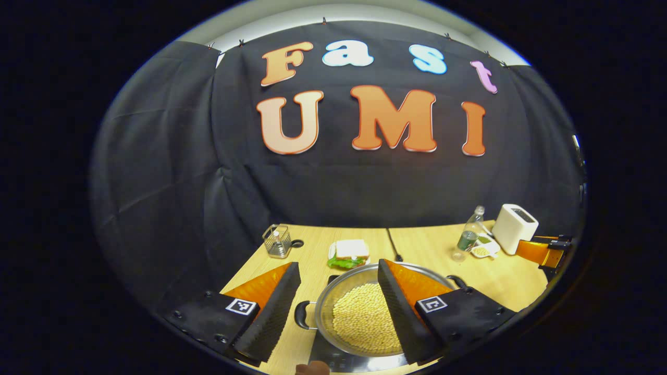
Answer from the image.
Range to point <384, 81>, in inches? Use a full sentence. From where the picture was taken, point <384, 81> is about 20.2 in away.
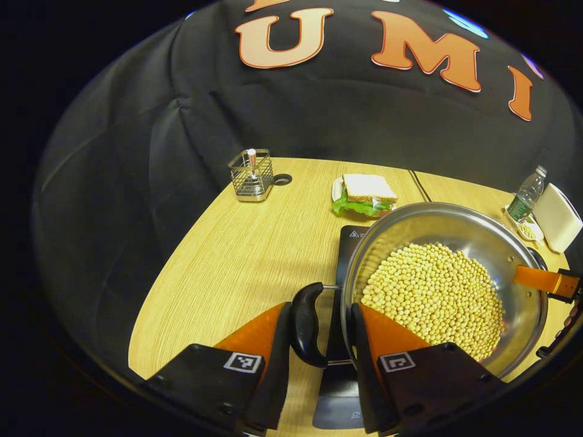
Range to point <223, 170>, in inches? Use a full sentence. From where the picture was taken, point <223, 170> is about 29.7 in away.
